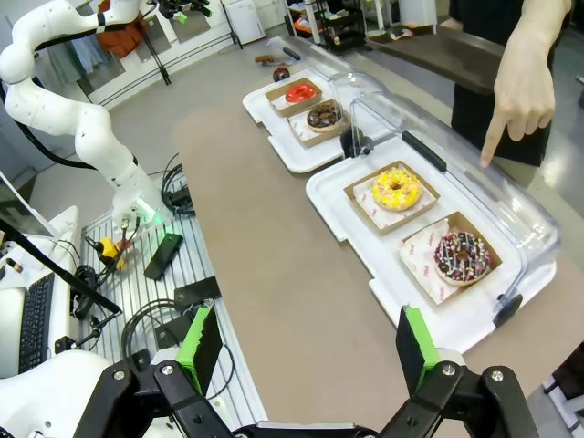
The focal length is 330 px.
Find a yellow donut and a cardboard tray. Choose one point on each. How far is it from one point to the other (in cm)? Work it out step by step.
Yellow donut: pixel (396, 186), depth: about 63.5 cm
Cardboard tray: pixel (394, 164), depth: about 65.6 cm
Offset in the image plane: about 4.9 cm
Depth offset = 65.6 - 63.5 = 2.1 cm
Total distance = sqrt(offset in the image plane^2 + depth offset^2) = sqrt(4.9^2 + 2.1^2) = 5.3 cm
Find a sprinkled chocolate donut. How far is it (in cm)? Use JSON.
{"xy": [461, 255], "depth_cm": 48.5}
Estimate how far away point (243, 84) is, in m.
3.042
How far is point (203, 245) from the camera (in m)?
0.892
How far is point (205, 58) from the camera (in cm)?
388.0
